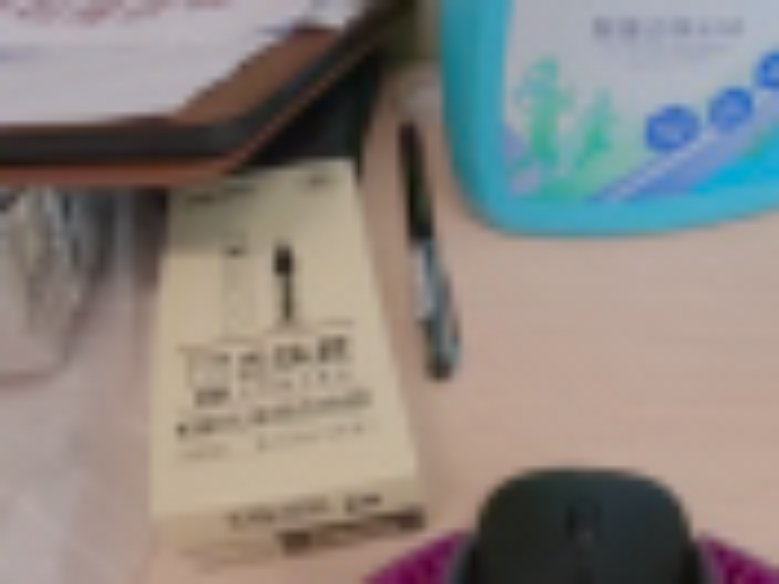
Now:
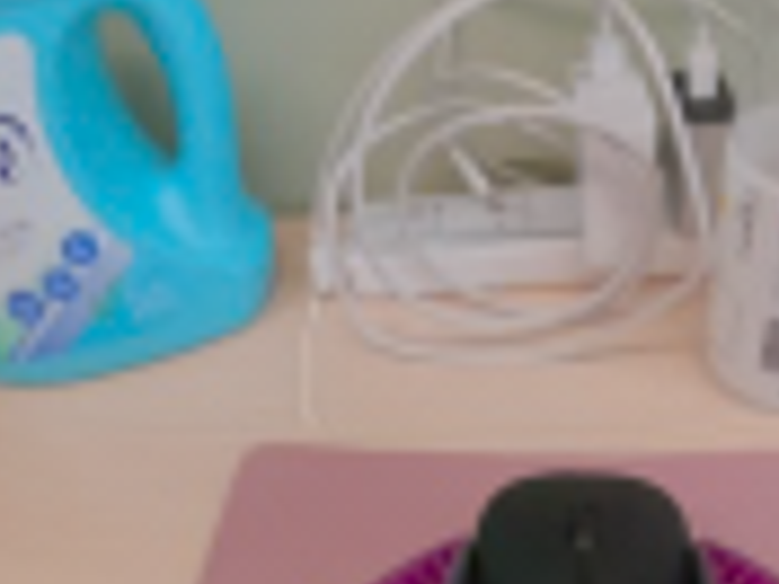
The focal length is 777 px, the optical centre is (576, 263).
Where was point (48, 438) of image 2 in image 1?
[662, 297]
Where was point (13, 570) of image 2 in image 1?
[708, 463]
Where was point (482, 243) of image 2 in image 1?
out of view
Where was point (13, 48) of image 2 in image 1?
out of view
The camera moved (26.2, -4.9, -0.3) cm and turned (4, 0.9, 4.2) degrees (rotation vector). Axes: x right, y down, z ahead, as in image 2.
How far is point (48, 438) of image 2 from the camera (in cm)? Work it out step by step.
Match in image 1: (662, 297)
Lens distortion: too large to triangulate
Depth by eye ≈ 27.9 cm
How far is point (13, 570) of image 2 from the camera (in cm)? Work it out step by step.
Match in image 1: (708, 463)
Lens distortion: too large to triangulate
Depth by eye ≈ 22.4 cm
